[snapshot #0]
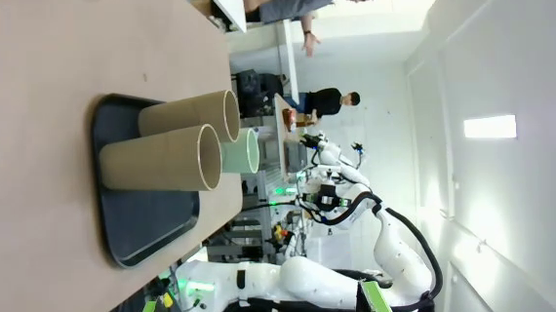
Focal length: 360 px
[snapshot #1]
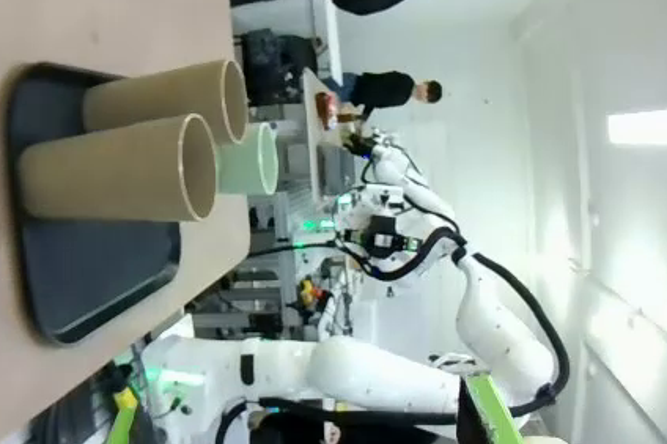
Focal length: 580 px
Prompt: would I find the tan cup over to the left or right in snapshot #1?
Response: left

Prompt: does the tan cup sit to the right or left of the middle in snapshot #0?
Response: left

